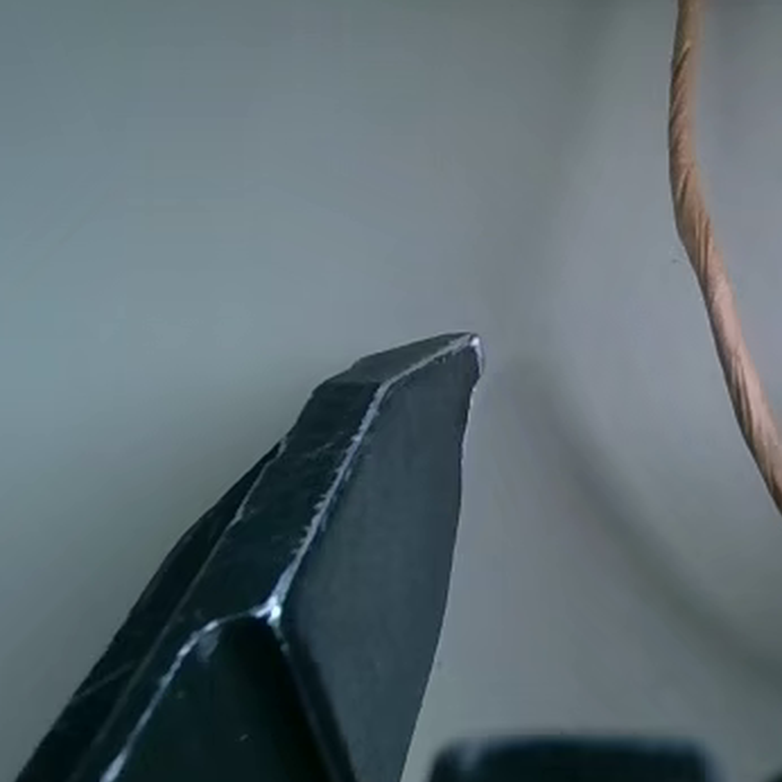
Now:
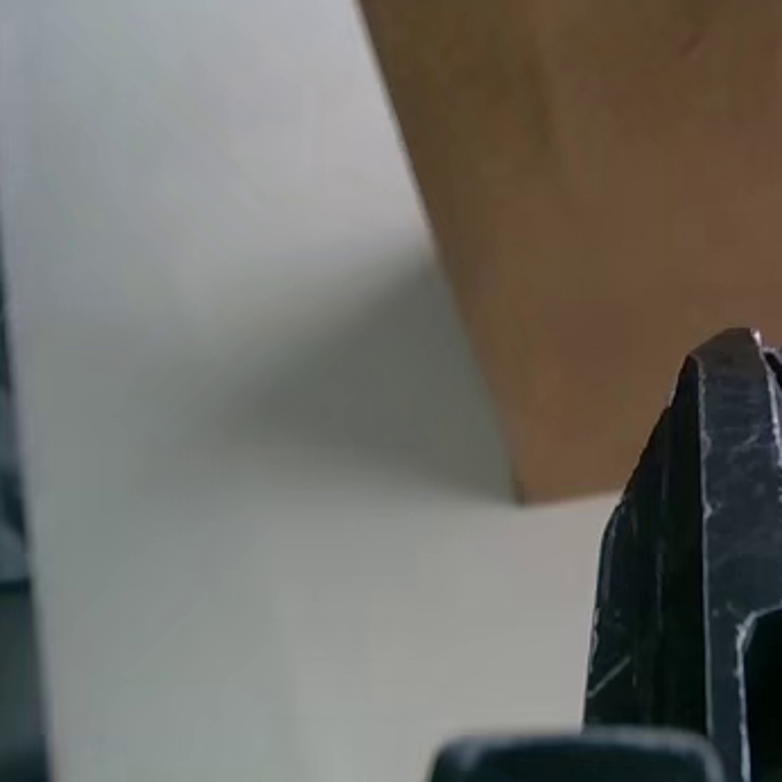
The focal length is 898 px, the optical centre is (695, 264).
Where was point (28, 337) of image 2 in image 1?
out of view
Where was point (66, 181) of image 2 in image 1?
out of view
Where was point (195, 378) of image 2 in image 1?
out of view
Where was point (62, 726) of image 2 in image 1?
out of view
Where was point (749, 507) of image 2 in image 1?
on the gripper
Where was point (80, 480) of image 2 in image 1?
out of view
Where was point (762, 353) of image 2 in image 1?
on the gripper
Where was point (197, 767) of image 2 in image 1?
out of view
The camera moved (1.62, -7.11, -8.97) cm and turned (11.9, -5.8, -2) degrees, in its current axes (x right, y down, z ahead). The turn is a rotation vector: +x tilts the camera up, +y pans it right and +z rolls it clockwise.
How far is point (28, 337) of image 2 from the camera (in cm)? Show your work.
Match in image 1: out of view, so can't triangulate
Estimated depth ≈ 23.7 cm
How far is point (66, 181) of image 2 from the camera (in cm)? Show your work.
Match in image 1: out of view, so can't triangulate
Estimated depth ≈ 27.3 cm
